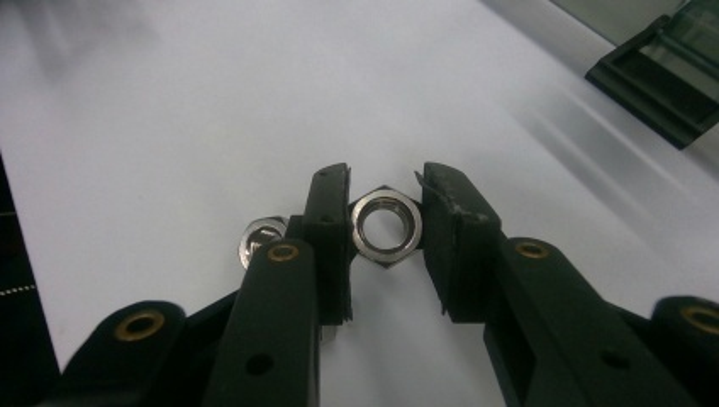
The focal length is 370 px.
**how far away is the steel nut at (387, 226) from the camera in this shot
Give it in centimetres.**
11.1 cm

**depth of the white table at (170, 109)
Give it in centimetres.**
17.0 cm

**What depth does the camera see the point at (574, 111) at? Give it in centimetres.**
11.3 cm

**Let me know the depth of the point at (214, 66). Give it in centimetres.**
16.7 cm

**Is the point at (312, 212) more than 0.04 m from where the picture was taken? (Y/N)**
Y

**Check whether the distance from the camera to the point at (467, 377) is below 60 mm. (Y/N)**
N

